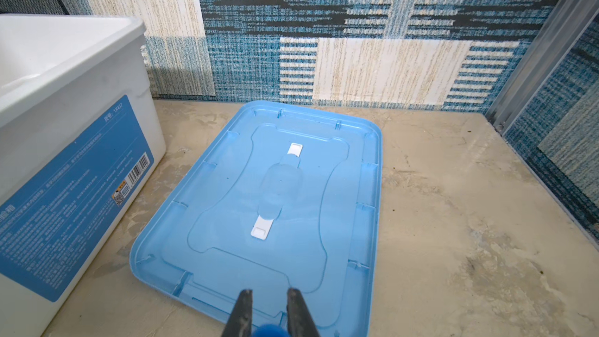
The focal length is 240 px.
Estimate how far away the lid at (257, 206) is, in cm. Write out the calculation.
True size: about 25.3 cm
Endpoints: (183, 179), (376, 251)
Size in the image = sqrt((376 - 183)^2 + (251 - 179)^2) = 206 px
Depth = focal length * true size / size in the image = 240 * 25.3 / 206 = 29.5 cm
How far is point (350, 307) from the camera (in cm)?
22.2
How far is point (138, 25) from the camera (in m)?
0.260
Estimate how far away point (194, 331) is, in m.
0.217
